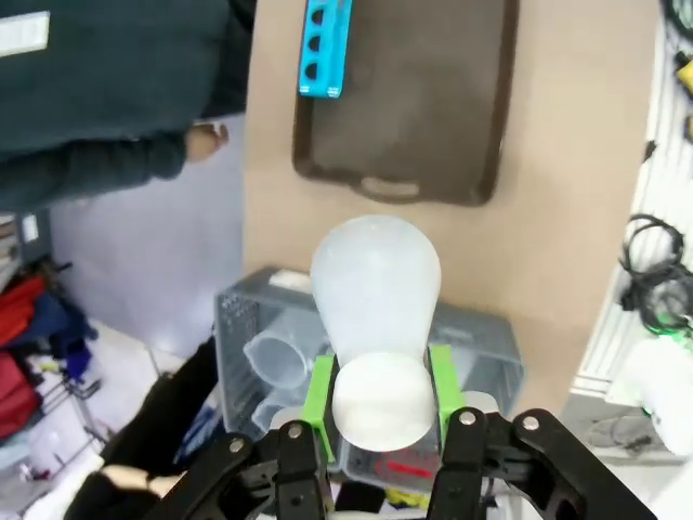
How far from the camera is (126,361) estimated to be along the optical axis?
2.385 metres

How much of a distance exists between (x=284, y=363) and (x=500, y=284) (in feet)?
1.196

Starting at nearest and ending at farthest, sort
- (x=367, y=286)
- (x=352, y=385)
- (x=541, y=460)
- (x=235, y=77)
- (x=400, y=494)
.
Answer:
(x=541, y=460) → (x=352, y=385) → (x=367, y=286) → (x=235, y=77) → (x=400, y=494)

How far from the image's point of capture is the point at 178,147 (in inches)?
25.68

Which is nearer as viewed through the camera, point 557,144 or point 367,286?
point 367,286

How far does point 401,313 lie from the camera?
6.31 inches

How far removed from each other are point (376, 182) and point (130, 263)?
6.429 ft

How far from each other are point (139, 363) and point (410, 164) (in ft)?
8.120

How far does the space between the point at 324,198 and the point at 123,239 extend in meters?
1.863

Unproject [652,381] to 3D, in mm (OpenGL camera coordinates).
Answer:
(584, -223, -571)

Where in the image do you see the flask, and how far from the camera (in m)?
(375,276), 0.186 m

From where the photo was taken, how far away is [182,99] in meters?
0.548

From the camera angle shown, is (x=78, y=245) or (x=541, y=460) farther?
(x=78, y=245)

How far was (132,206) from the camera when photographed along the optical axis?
1.882m

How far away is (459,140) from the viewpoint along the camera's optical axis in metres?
0.502

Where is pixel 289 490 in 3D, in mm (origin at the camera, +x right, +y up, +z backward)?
(-14, -54, -84)

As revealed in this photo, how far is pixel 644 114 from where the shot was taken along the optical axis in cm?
40.9

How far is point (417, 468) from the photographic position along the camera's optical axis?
2.075 ft
